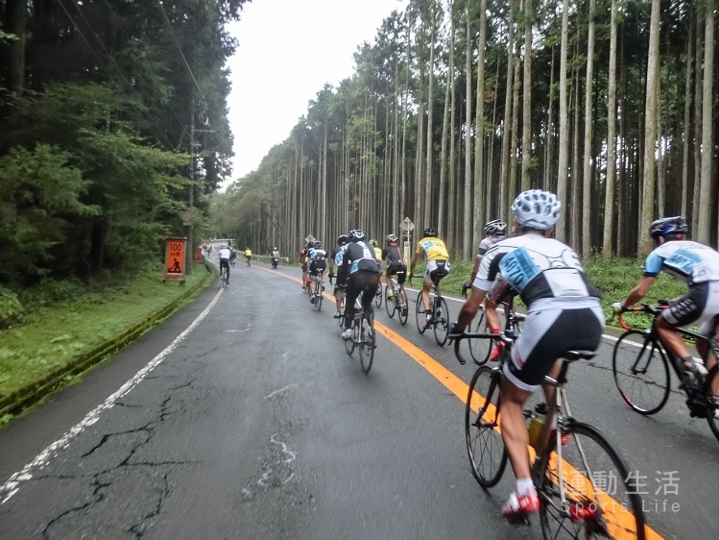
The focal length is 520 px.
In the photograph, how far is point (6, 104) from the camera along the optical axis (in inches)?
463

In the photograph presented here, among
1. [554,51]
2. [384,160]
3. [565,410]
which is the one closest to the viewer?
[565,410]

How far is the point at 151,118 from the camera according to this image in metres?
21.6

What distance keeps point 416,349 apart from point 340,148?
47572 millimetres

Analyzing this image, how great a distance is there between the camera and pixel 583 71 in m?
24.3

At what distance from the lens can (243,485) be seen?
3.50 metres

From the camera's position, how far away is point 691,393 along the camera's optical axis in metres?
4.19

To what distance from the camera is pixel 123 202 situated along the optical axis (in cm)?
1466

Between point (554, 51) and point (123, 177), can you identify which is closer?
point (123, 177)

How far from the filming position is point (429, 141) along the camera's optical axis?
2924cm

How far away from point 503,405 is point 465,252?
77.0 feet

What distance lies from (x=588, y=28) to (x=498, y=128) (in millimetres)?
9517

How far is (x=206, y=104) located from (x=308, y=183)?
36.8 m

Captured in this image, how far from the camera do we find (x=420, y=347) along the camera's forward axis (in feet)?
27.0

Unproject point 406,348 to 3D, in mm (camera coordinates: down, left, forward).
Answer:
(1230, -740, 8157)

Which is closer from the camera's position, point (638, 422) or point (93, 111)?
point (638, 422)

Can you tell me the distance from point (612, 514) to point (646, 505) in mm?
1148

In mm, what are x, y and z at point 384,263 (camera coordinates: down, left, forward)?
(-443, -1762, 36595)

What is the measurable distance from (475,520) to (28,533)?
255 centimetres

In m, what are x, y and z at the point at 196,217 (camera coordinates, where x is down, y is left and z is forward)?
(-2.86, 8.92, 28.35)

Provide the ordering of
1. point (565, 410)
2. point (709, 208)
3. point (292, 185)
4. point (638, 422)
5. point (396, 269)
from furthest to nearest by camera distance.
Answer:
point (292, 185) → point (709, 208) → point (396, 269) → point (638, 422) → point (565, 410)

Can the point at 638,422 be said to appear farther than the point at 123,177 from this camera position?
No

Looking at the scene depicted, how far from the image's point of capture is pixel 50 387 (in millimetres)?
6383
